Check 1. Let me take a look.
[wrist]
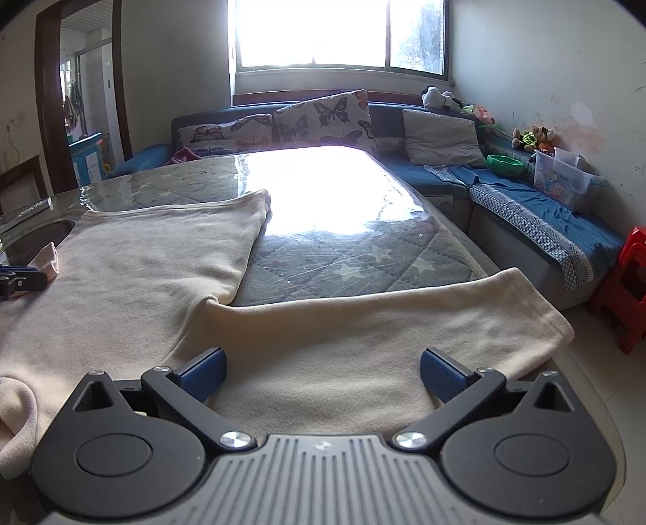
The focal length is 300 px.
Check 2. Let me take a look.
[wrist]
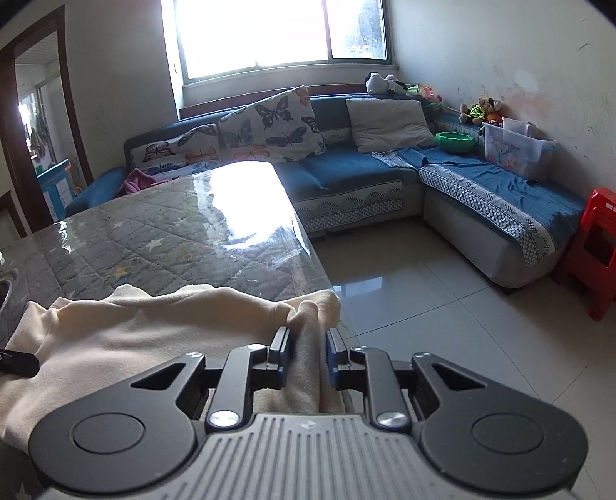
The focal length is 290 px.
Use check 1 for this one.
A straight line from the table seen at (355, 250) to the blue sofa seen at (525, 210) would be 128.6 cm long.
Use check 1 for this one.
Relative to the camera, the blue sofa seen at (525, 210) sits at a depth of 112.2 cm.
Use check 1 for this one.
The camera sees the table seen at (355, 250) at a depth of 25.7 cm.
